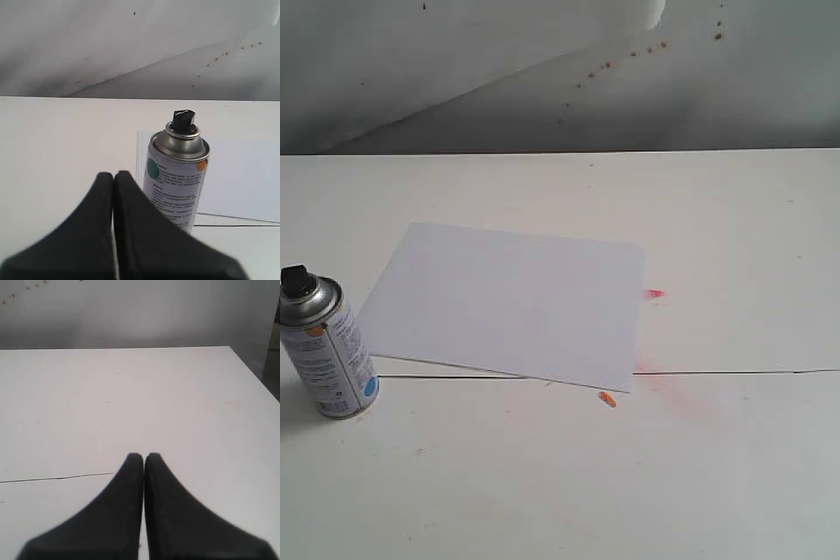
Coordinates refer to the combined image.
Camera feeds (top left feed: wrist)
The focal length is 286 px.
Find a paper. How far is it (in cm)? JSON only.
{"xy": [252, 175], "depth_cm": 46.5}
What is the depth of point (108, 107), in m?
0.68
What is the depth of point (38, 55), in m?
0.74
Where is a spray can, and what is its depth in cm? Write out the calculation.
Pixel: (177, 175)
Edge pixels: (146, 161), (204, 175)
Apparent size = √((204 - 146)² + (175 - 161)²) = 60 px
Actual size ≈ 5.7 cm
Depth = focal length · actual size / apparent size = 286 · 5.7 / 60 = 27.2 cm
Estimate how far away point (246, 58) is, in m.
0.80
